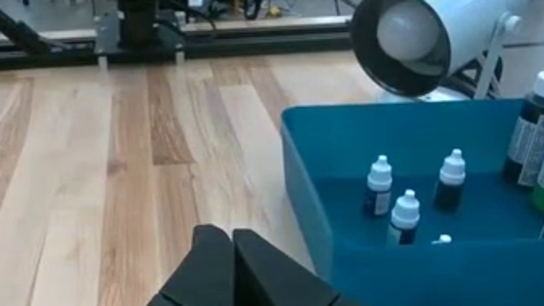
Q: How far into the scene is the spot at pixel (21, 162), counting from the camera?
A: 474mm.
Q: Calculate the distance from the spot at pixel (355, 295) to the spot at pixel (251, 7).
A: 1767mm.
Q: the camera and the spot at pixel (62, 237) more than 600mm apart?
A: No.
